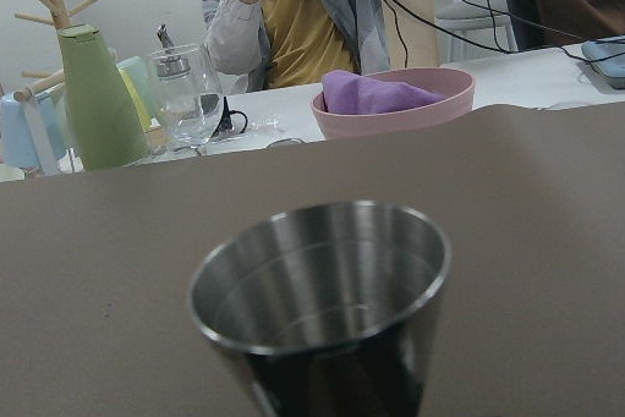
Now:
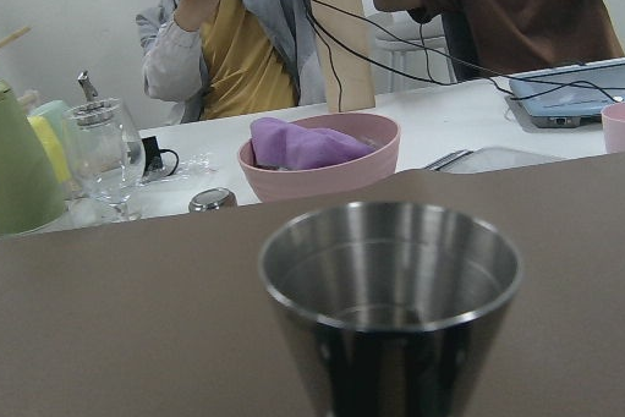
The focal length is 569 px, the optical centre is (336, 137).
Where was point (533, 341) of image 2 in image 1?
out of view
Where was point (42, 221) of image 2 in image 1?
[126, 161]
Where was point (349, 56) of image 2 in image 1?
[414, 22]
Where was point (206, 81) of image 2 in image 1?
[268, 55]
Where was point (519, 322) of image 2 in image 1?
[621, 227]
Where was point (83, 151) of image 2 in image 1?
[165, 93]
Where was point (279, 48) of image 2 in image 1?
[340, 25]
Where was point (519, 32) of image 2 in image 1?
[589, 4]
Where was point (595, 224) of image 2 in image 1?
out of view
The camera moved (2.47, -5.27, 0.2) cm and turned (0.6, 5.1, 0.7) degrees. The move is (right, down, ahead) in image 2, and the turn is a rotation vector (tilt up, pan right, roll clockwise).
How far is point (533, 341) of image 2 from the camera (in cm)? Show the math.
Same point in image 1: out of view, so can't triangulate
Depth ≈ 30.0 cm
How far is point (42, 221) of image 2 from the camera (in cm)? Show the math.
Same point in image 1: (126, 161)
Lens distortion: small
With the camera's turn undone = (126, 161) rotated by (-0.6, -5.1, -0.7) degrees = (67, 171)
Parallax in y = 171 − 221 = -50 px
Pixels from centre = 171 − 137 = 34 px
Depth = (focal length × move down − pixels from centre × move ahead) / parallax = (569 × (-5.27) − 34 × 0.2) / (-50) = (-2998.63 − 6.8) / (-50) = -3005.43 / (-50) = 60.1 cm
